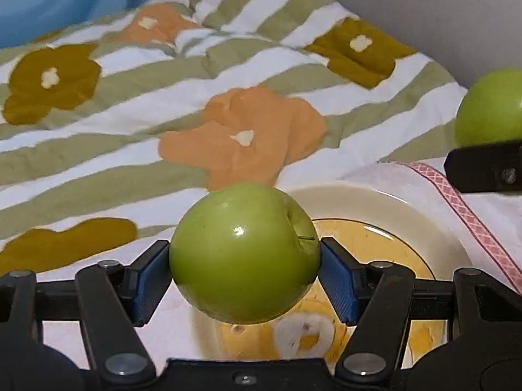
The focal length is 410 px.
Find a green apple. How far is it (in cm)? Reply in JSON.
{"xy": [245, 248], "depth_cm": 12.1}
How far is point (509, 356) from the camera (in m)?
0.06
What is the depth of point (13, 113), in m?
0.76
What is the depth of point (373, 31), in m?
0.85
